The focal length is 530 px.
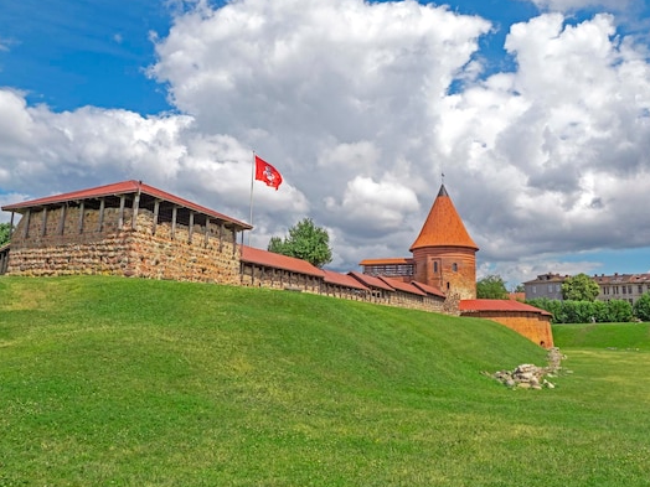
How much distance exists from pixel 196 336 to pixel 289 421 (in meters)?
7.74

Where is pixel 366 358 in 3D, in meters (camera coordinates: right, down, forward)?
(1.74, 4.80, 21.96)

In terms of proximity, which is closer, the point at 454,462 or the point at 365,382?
the point at 454,462

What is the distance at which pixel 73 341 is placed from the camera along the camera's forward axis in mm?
17603

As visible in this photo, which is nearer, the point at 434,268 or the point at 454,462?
the point at 454,462

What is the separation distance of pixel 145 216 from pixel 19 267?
9639mm

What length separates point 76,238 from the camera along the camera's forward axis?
32.0 metres

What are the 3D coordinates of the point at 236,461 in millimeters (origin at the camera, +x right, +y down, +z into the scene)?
(-1723, 4256, 10354)

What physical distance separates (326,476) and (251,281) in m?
31.0

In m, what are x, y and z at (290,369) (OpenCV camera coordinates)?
(-1.18, 4.42, 18.48)

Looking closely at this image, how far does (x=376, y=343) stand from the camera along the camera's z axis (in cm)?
2524

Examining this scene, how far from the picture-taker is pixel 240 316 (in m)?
23.5

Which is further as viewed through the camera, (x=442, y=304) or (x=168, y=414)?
(x=442, y=304)

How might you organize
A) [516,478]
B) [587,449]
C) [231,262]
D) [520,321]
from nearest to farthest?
1. [516,478]
2. [587,449]
3. [231,262]
4. [520,321]

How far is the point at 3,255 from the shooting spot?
40557 mm

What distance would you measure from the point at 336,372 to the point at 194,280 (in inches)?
676

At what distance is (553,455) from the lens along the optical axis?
444 inches

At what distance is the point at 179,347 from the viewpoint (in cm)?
1821

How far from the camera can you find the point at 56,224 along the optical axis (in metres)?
33.2

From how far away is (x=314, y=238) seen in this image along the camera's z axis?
7237cm

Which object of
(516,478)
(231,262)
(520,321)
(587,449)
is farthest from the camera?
(520,321)

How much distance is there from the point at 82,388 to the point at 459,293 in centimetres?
6400

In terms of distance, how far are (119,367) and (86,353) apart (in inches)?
59.4
